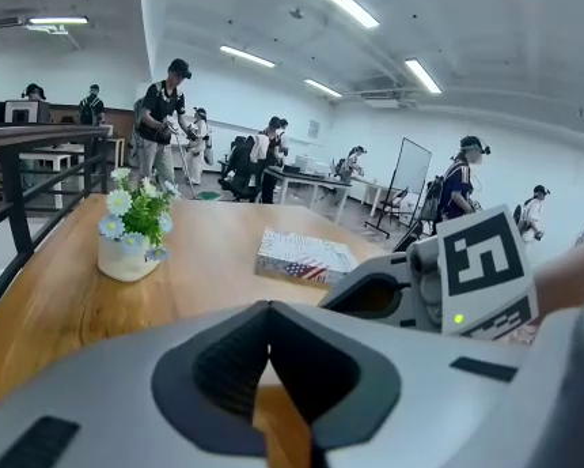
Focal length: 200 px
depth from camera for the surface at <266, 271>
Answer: 0.46 m
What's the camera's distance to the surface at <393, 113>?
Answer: 4.64 m
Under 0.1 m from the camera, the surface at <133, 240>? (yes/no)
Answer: No
